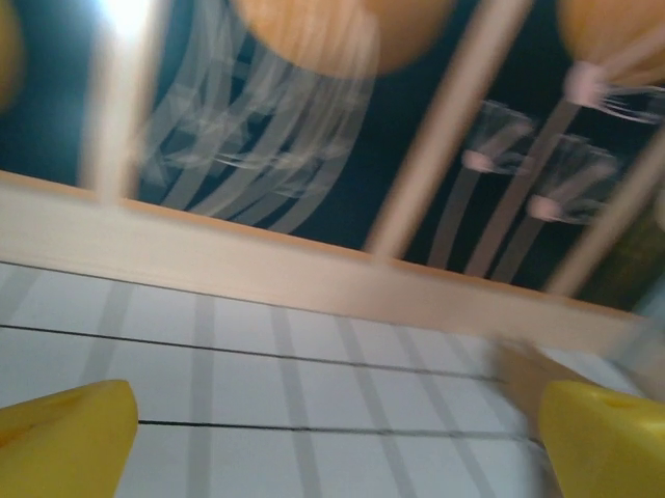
The surface at (486, 60) sits 468 mm from the camera.
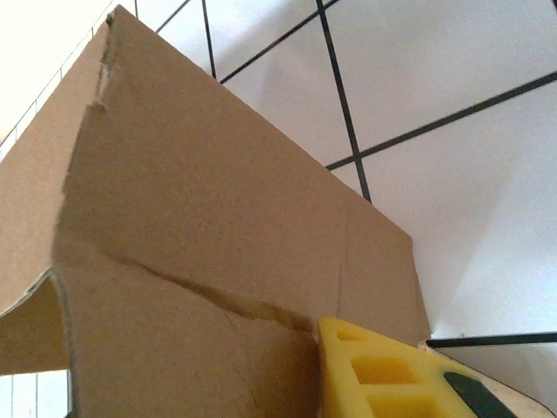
The surface at (418, 136) sits 171 mm from the camera.
